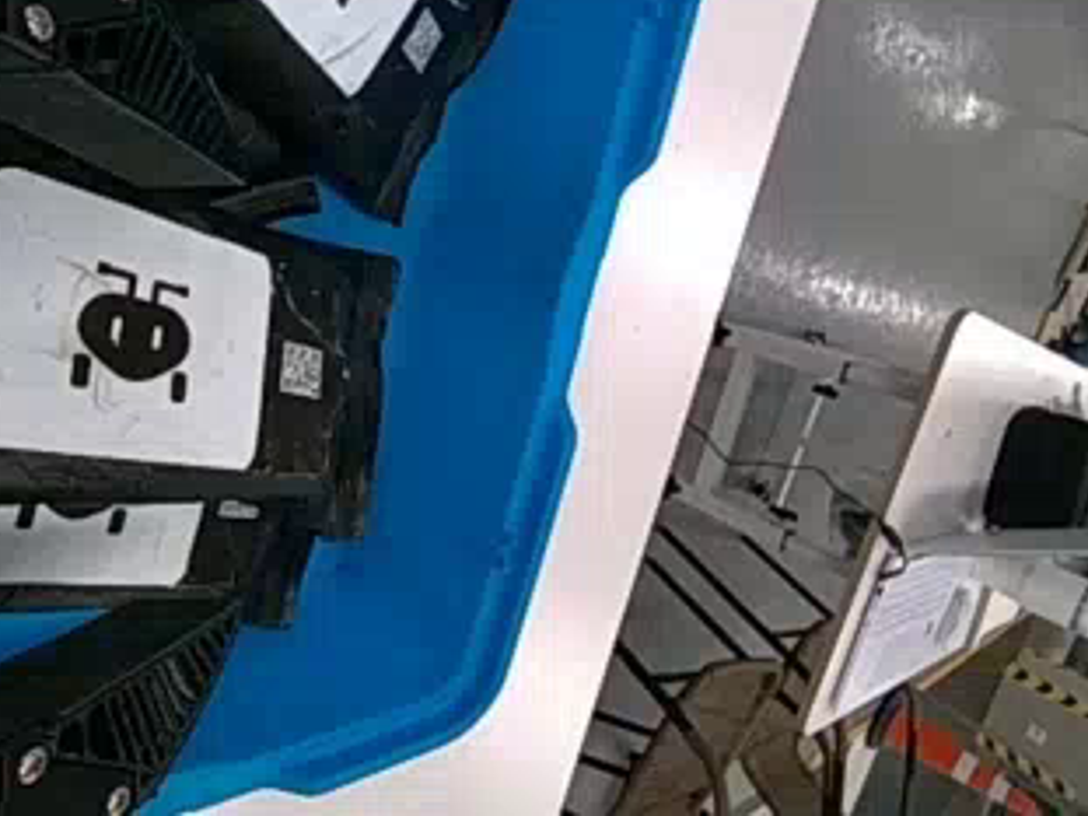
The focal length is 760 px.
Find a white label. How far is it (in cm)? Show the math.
Position in the image: (113, 351)
Edges: (94, 458), (143, 214)
Apparent size = sqrt((143 - 94)**2 + (458 - 214)**2) = 249 px
Actual size ~ 5.6 cm
Depth = focal length * actual size / apparent size = 760 * 5.6 / 249 = 17.1 cm
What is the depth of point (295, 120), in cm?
20.3
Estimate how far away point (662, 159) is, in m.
0.36
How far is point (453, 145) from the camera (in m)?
0.27
